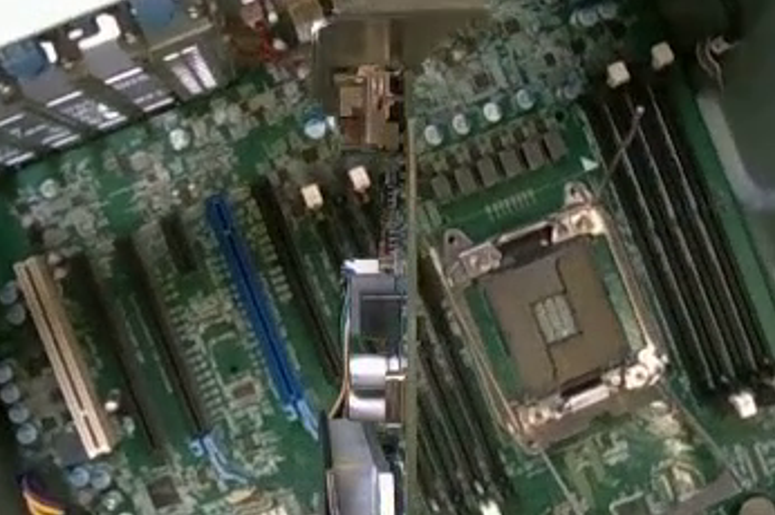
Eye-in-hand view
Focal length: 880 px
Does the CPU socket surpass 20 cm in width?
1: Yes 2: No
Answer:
2
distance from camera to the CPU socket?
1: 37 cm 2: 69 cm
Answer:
1
